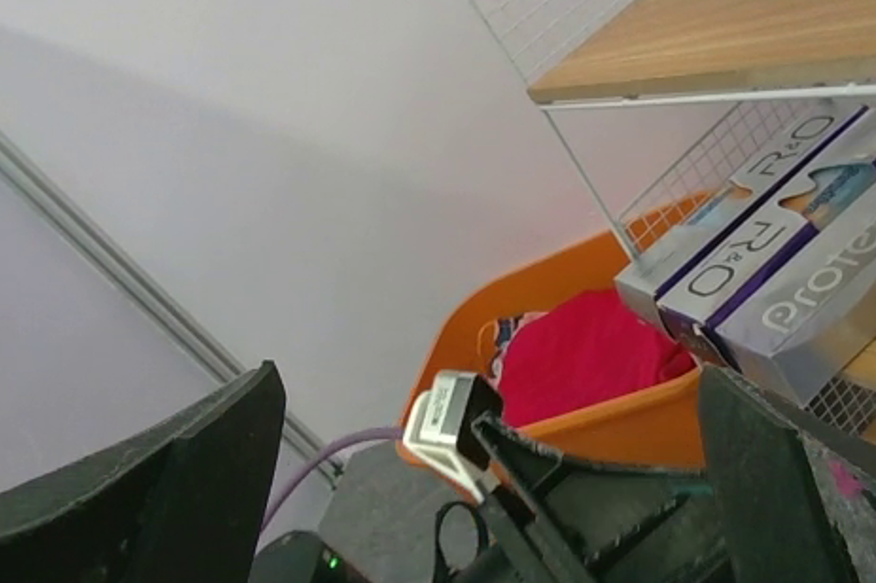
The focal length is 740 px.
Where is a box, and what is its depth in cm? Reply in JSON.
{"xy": [687, 243], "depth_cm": 45.2}
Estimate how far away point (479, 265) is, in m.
0.88
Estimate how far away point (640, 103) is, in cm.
34.1
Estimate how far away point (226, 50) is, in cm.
77.9
